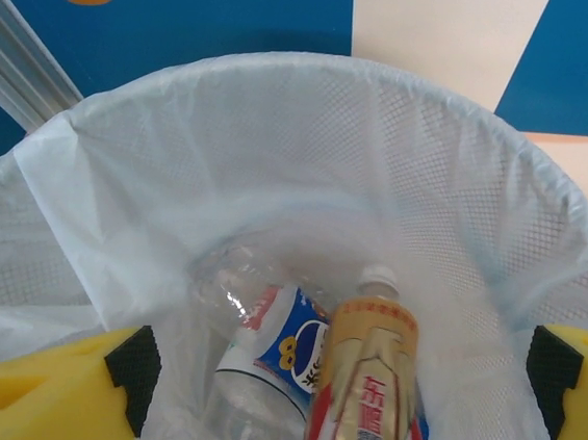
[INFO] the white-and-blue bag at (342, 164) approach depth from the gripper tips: 15.4 centimeters
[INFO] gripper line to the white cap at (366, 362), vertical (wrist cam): Down: 11.8 centimeters
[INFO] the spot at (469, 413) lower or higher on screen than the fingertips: Lower
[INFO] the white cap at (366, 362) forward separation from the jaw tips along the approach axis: 10.2 centimeters
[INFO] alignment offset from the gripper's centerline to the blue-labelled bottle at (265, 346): Left: 4.8 centimeters; down: 13.9 centimeters
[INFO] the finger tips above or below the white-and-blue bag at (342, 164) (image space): Below
